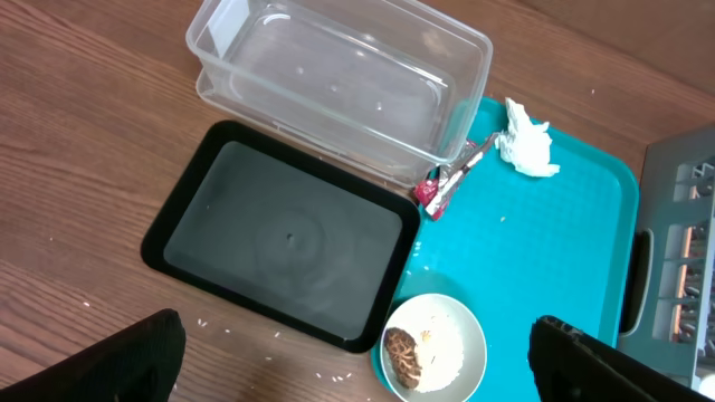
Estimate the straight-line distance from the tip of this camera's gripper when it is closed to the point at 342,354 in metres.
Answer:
0.347

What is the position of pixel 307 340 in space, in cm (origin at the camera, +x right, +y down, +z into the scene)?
(-5.7, 15.5, 40.9)

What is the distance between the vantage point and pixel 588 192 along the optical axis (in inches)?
20.81

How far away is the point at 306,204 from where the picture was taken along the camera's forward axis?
44.5 cm

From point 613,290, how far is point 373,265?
0.336m

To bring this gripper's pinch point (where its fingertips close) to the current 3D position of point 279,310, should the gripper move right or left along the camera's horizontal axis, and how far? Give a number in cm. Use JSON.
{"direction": "left", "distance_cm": 8.8}

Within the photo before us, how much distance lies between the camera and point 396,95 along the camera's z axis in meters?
0.504

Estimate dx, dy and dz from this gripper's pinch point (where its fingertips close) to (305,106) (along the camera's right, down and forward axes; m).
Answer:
(-0.054, -0.134, 0.284)

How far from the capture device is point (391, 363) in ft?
1.351

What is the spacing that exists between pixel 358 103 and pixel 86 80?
333 millimetres

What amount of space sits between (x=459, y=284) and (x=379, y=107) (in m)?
0.256

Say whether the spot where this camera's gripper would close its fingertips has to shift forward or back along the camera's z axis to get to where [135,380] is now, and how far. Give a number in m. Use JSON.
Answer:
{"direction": "back", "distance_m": 0.019}

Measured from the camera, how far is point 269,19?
0.495 m

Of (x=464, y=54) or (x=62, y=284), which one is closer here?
(x=62, y=284)

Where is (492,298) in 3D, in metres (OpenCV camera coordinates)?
(0.171, 0.123, 0.462)

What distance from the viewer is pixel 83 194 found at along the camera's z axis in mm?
402

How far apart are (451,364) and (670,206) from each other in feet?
1.237

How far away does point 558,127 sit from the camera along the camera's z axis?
55.0 cm

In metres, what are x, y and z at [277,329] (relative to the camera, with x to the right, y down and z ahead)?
(-0.090, 0.143, 0.406)

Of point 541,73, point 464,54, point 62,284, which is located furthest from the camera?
point 541,73

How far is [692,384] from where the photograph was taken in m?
0.379

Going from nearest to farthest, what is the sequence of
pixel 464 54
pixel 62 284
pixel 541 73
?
pixel 62 284 < pixel 464 54 < pixel 541 73

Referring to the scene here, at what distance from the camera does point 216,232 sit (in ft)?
1.372

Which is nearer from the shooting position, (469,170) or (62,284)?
(62,284)

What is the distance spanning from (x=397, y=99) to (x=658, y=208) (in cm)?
40.1

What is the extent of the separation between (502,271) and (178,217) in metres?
0.405
